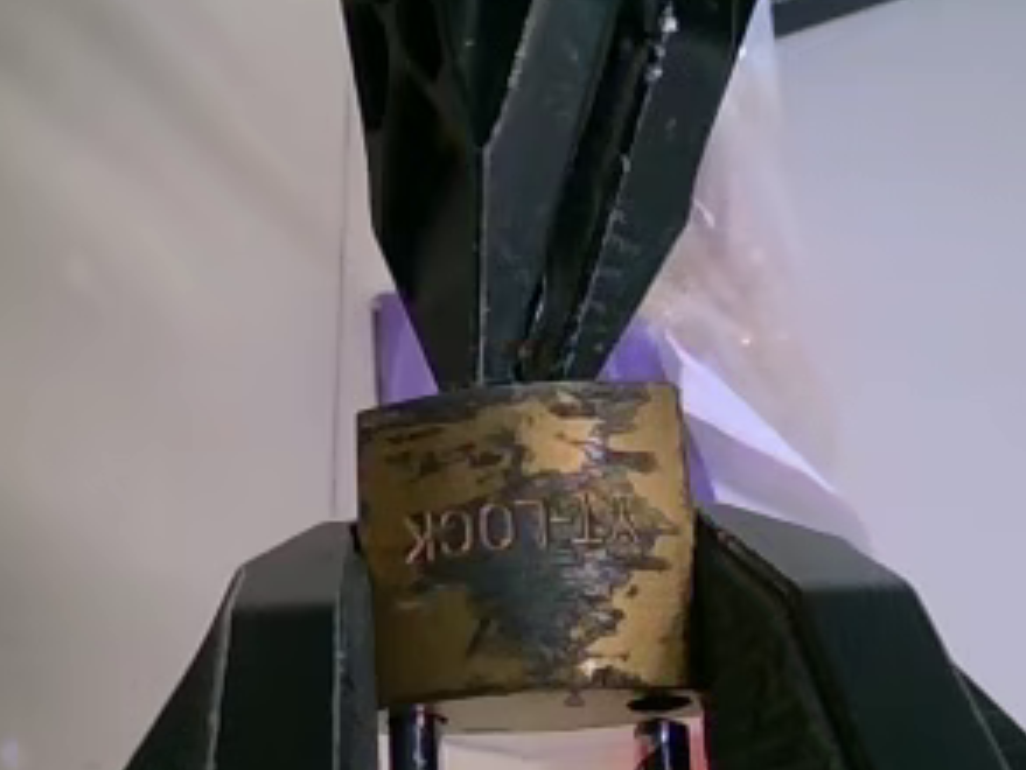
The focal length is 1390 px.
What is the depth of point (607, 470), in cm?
9.3
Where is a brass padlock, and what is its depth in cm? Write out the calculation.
Location: (530, 523)
Edges: (369, 564), (691, 551)
Size in pixels = sqrt((691 - 369)^2 + (564 - 551)^2) = 322 px
Physical size: about 2.2 cm
Depth = focal length * physical size / size in pixels = 1390 * 2.2 / 322 = 9.5 cm
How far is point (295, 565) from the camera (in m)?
0.093
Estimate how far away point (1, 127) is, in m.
0.256
